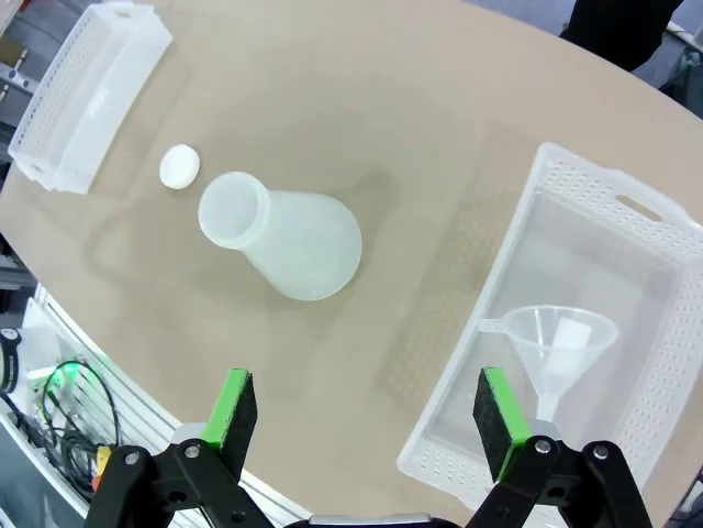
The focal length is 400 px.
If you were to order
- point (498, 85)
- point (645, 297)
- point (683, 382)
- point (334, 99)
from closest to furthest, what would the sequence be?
1. point (683, 382)
2. point (645, 297)
3. point (498, 85)
4. point (334, 99)

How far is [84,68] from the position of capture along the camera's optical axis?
0.52m

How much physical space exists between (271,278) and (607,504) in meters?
0.29

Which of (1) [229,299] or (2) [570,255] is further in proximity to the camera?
(1) [229,299]

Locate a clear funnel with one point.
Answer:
(549, 341)

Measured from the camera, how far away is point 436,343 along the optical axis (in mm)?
363

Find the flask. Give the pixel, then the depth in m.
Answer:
(285, 237), 0.269 m

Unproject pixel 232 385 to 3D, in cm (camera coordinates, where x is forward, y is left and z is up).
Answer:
(12.1, 3.9, -3.8)

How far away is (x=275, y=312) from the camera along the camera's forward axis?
402 mm

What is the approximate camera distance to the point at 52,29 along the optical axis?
6.351ft

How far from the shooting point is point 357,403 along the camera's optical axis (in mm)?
373

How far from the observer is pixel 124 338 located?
0.45m

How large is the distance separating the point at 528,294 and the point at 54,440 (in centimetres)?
86.9

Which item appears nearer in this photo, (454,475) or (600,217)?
(454,475)

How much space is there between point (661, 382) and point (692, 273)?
113 mm

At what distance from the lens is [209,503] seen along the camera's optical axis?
0.07m

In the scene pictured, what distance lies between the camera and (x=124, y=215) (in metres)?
0.47

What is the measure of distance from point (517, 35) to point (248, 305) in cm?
42.7

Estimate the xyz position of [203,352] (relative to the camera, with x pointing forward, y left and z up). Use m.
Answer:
(0.416, 0.168, -0.095)
